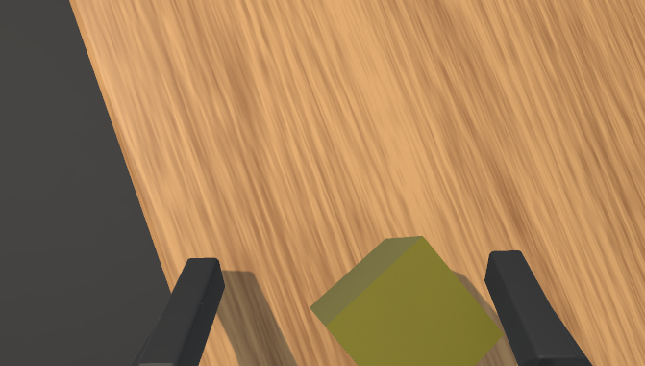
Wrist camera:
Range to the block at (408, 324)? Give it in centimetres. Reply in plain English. The depth is 10.0 cm.
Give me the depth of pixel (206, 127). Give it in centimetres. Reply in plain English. Approximately 13.2 cm.
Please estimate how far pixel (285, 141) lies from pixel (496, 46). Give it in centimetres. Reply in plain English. roughly 8.5 cm
